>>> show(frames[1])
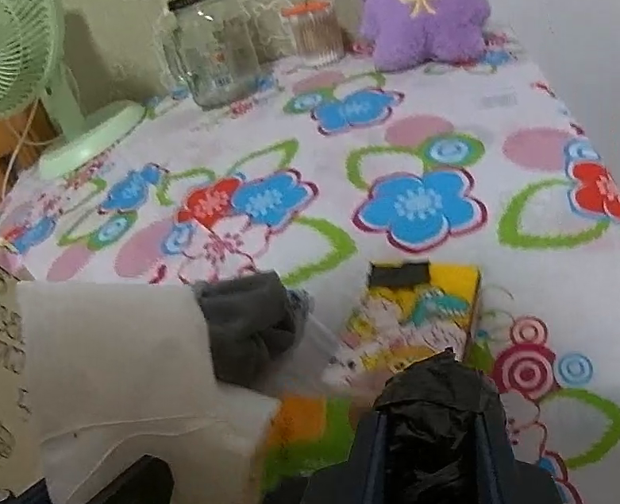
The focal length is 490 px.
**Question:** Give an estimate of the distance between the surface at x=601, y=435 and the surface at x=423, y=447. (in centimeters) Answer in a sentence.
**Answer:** The distance is about 9.5 centimeters.

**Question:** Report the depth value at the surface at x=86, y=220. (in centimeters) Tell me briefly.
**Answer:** Roughly 43.7 centimeters from the viewpoint.

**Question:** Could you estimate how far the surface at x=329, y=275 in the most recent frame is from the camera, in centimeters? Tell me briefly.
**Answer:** 26.7 centimeters or so.

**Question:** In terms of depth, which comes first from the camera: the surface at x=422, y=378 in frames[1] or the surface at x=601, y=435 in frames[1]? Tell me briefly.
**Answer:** the surface at x=422, y=378 in frames[1]

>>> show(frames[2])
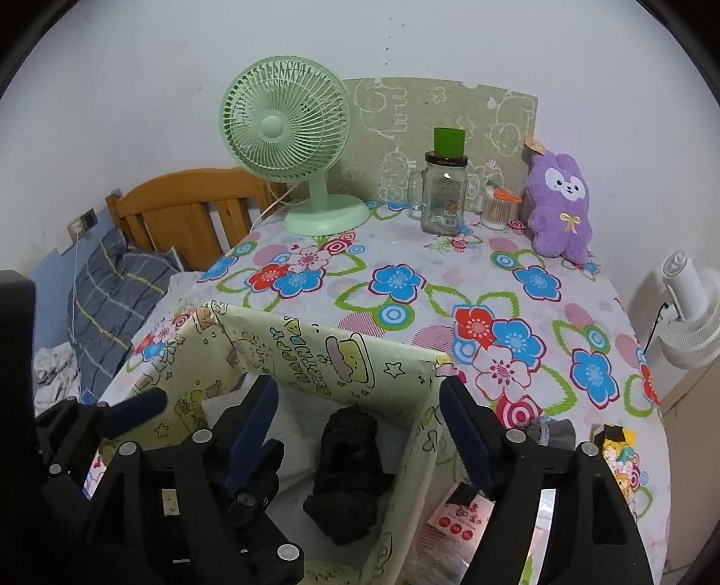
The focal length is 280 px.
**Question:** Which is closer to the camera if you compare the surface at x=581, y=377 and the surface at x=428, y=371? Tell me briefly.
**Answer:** The surface at x=428, y=371, it seems.

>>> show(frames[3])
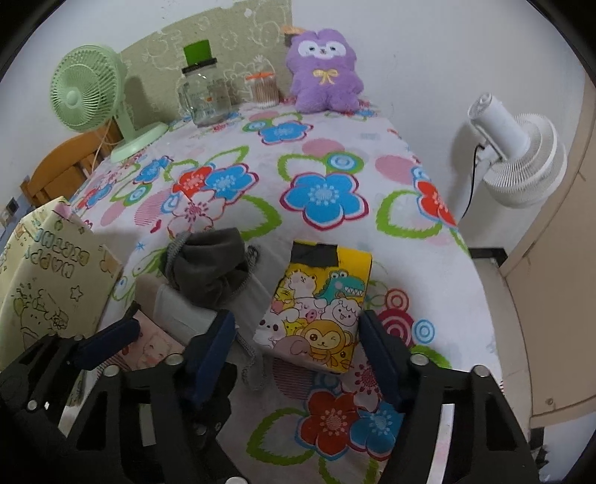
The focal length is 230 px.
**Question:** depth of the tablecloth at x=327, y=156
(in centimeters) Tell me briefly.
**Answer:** Estimated at 25.4 centimeters.

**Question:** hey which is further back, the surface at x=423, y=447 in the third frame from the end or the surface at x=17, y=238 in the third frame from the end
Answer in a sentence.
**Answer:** The surface at x=17, y=238 in the third frame from the end is farther.

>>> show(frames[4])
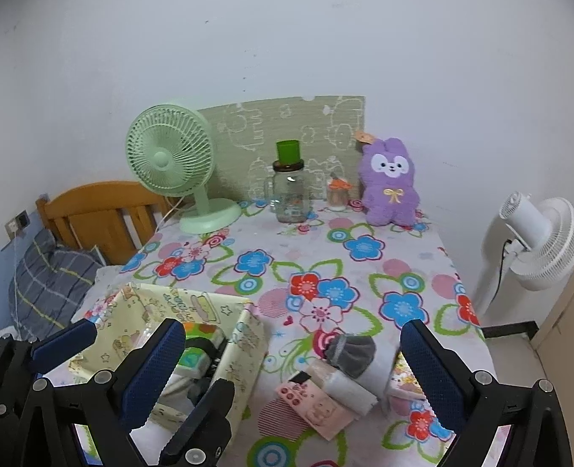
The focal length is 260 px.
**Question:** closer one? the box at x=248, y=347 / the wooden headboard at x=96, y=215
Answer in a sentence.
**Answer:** That's the box.

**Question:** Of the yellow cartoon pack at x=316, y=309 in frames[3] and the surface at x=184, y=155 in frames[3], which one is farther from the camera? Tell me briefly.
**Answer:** Probably the surface at x=184, y=155 in frames[3].

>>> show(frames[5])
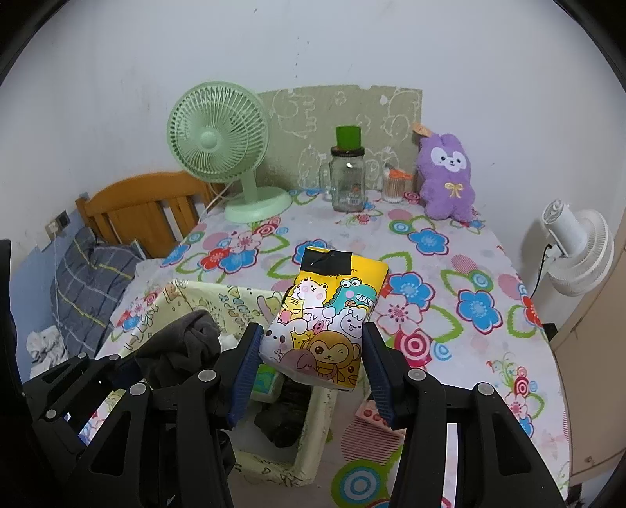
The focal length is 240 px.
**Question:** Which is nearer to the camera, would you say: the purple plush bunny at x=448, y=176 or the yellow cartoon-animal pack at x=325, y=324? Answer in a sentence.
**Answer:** The yellow cartoon-animal pack is closest.

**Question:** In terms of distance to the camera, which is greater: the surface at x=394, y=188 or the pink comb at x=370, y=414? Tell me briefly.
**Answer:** Looks like the surface at x=394, y=188.

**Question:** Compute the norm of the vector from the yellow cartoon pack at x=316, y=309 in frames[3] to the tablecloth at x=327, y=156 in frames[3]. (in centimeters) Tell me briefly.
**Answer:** About 20.1 centimeters.

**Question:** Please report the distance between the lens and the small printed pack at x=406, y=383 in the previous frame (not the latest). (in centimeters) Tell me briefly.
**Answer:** Looks like 23.4 centimeters.

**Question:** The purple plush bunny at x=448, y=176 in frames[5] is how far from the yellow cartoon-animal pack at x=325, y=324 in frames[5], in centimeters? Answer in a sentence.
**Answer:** The distance is about 48.7 centimeters.

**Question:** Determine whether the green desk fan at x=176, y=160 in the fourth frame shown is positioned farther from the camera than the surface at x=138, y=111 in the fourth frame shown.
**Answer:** No.

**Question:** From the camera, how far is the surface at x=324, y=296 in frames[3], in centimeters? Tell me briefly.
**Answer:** Looks like 12.1 centimeters.

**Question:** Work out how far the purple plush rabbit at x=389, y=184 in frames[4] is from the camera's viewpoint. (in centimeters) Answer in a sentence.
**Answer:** Its depth is about 54.4 centimeters.

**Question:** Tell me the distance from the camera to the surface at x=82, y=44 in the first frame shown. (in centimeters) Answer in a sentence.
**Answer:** The depth is 65.4 centimeters.

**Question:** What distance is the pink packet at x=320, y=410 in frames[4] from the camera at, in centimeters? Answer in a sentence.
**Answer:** It's about 23.6 centimeters away.

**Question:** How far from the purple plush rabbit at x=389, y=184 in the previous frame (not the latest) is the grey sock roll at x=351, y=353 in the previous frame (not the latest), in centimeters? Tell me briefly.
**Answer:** About 40.0 centimeters, straight-line.

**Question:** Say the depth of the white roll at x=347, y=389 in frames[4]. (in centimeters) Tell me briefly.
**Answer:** 25.0 centimeters from the camera.

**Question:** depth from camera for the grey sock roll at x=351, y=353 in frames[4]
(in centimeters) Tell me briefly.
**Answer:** Maybe 27.1 centimeters.

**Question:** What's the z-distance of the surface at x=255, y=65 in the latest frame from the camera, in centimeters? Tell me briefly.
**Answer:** Looks like 43.3 centimeters.

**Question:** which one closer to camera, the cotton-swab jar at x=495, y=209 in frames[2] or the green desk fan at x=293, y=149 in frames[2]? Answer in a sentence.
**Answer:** The green desk fan is in front.

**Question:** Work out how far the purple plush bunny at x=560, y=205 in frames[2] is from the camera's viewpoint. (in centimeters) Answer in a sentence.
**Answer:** It's about 36.2 centimeters away.

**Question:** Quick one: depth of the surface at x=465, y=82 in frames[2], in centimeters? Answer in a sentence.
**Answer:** The camera is 36.6 centimeters from the surface at x=465, y=82 in frames[2].

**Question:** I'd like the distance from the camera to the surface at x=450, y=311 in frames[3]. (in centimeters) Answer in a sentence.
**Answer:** I'd estimate 12.9 centimeters.

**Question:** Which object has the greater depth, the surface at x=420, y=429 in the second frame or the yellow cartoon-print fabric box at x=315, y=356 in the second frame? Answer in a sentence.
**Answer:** The yellow cartoon-print fabric box at x=315, y=356 in the second frame is further.

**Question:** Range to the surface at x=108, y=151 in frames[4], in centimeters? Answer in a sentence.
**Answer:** I'd say 73.5 centimeters.

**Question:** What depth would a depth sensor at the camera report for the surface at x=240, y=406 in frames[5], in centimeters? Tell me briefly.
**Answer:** Roughly 7.4 centimeters.

